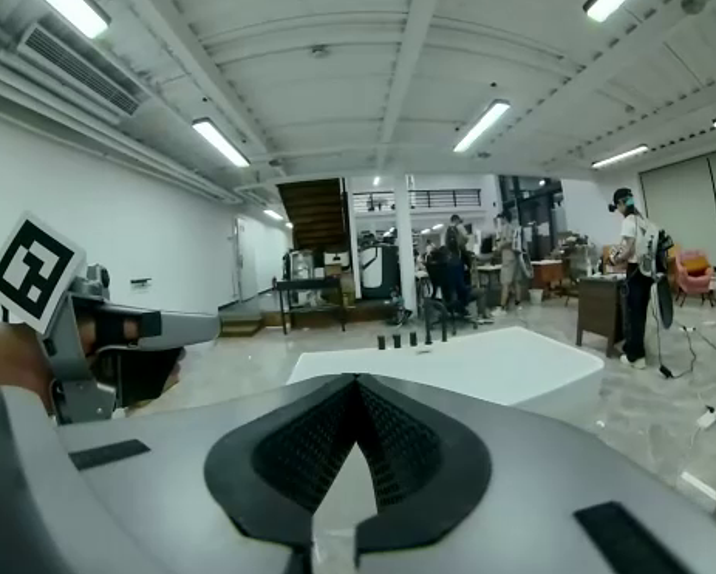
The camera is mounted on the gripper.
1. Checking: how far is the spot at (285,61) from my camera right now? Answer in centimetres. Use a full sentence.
From the viewpoint of this photo, the spot at (285,61) is 140.2 centimetres away.
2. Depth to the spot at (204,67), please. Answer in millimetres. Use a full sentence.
From the viewpoint of this photo, the spot at (204,67) is 1145 millimetres away.
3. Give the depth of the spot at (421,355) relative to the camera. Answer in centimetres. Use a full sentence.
In camera coordinates, the spot at (421,355) has a depth of 130.1 centimetres.
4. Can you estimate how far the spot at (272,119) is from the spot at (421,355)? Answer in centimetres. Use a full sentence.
The real-world distance between the spot at (421,355) and the spot at (272,119) is approximately 288.2 centimetres.
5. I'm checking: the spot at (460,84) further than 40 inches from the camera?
yes
